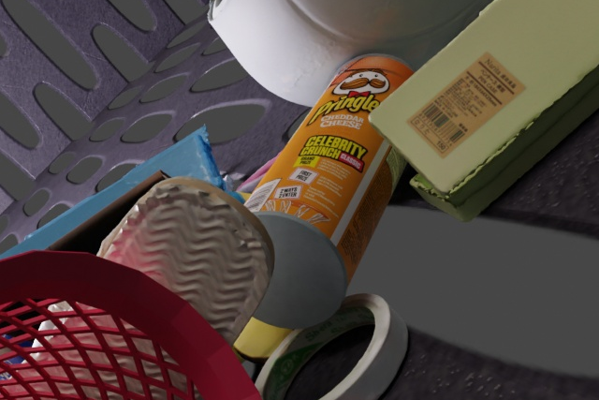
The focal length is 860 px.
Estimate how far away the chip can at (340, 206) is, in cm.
53.4
